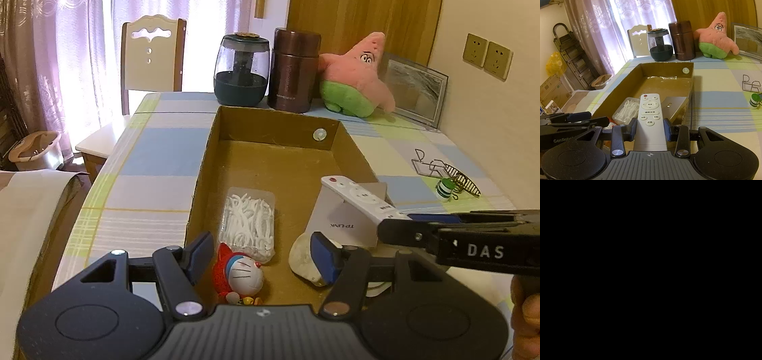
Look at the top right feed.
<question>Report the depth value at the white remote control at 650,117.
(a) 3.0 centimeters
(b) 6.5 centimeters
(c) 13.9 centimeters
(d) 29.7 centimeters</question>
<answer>c</answer>
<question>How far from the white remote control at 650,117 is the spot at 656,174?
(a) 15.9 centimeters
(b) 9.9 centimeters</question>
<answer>b</answer>
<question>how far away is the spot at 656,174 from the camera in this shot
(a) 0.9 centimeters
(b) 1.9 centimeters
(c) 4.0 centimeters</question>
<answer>c</answer>
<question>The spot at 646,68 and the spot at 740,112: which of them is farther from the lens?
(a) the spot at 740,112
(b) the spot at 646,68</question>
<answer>b</answer>
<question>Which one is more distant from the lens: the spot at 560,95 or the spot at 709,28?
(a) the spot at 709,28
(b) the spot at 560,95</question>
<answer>b</answer>
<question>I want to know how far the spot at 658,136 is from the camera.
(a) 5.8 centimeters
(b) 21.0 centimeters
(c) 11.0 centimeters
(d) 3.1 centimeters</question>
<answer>c</answer>
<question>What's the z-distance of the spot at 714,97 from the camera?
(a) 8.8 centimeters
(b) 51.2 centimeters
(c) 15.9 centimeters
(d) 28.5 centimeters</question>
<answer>d</answer>
